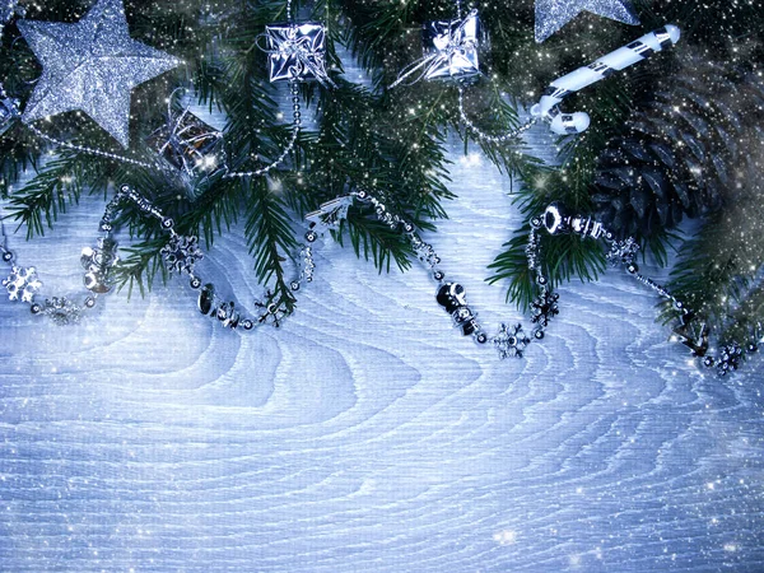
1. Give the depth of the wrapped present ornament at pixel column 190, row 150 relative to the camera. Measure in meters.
0.546
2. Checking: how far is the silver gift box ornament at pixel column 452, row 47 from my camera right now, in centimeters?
54.5
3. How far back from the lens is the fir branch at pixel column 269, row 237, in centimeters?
56.4
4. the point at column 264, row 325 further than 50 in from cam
no
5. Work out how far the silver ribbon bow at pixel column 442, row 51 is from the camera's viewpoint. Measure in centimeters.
54.7
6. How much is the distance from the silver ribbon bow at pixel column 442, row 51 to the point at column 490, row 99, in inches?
1.6
